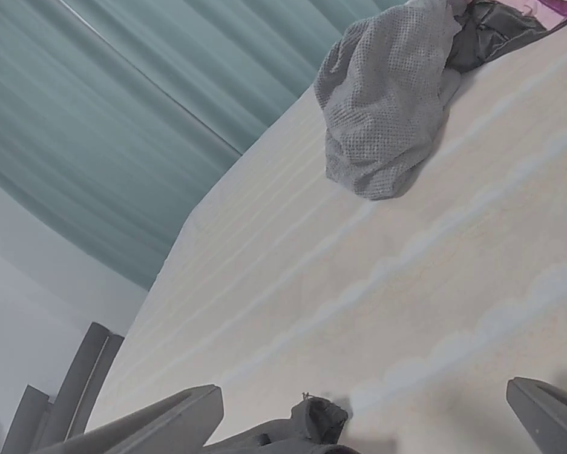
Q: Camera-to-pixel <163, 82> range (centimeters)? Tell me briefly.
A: Somewhere near 151.2 centimetres.
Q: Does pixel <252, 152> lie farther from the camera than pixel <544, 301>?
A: Yep.
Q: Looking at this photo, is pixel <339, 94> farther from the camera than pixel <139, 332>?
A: Nope.
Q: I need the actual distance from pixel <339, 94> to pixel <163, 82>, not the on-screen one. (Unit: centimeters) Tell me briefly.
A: Best guess: 154.3 centimetres.
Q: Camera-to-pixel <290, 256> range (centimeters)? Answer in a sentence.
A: Its depth is about 33.9 centimetres.
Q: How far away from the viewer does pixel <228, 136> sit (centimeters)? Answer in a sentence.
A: Pixel <228, 136> sits about 164.1 centimetres away.
